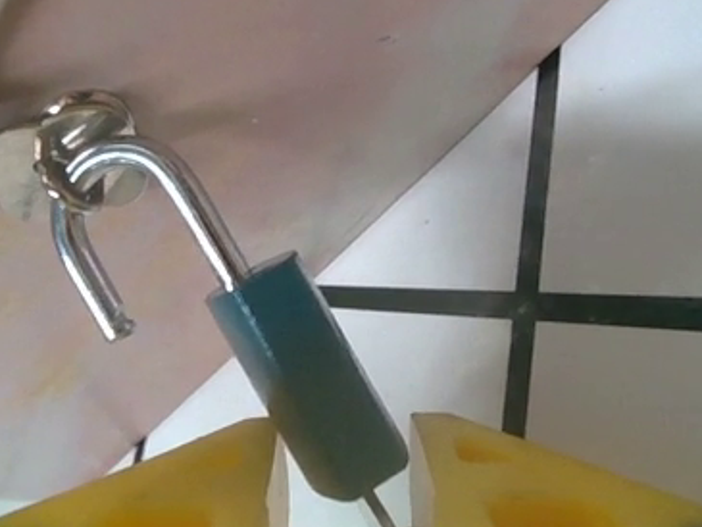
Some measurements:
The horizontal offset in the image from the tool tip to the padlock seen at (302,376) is 0.2 inches left.
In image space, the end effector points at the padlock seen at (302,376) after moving up.
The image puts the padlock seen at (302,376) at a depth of 3.4 inches.
